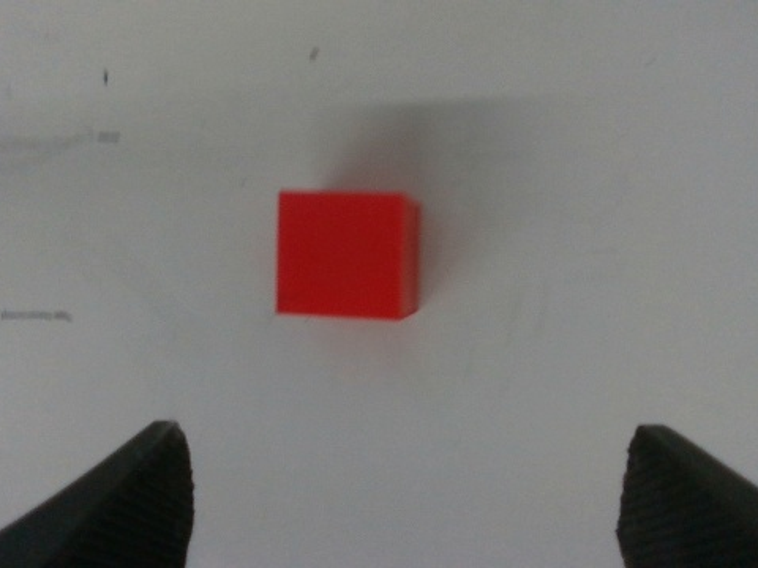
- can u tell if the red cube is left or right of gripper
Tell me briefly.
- From what I can see, left.
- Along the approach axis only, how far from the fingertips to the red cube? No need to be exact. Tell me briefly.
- Around 6 inches to go.
